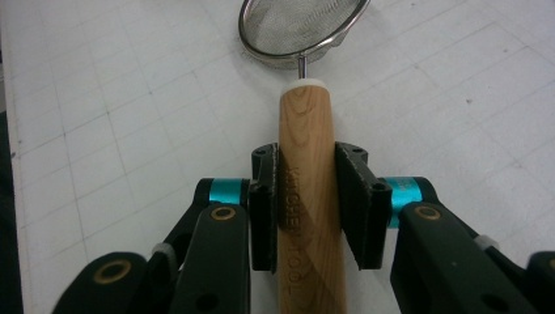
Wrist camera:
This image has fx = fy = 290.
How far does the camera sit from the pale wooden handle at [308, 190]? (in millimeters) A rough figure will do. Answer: I'd estimate 84 mm.
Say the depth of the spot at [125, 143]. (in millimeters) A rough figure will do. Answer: Looks like 137 mm.
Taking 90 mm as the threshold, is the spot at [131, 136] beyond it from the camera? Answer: yes
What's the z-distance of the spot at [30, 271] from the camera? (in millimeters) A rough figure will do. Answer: About 115 mm.
